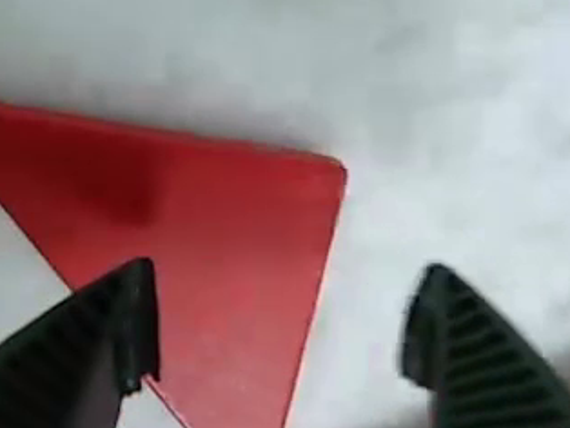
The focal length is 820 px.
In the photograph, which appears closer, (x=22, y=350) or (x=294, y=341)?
(x=22, y=350)

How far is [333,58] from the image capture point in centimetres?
15.1

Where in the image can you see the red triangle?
(160,218)

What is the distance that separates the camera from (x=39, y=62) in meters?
0.143

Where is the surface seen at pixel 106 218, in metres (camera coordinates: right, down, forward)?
(-0.033, 0.001, 0.150)

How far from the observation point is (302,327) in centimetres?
16.3

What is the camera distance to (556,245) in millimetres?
168

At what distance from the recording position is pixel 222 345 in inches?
6.35

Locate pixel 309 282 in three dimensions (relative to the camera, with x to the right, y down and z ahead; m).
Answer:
(0.005, 0.013, 0.160)

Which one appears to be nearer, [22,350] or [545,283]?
[22,350]

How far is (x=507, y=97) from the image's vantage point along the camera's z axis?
0.519ft

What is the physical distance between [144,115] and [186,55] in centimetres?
1.3

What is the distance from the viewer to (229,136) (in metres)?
0.153

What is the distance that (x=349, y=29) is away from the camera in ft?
0.493

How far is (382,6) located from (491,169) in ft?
0.126

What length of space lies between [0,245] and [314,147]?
6.2 centimetres

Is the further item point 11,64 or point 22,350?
point 11,64
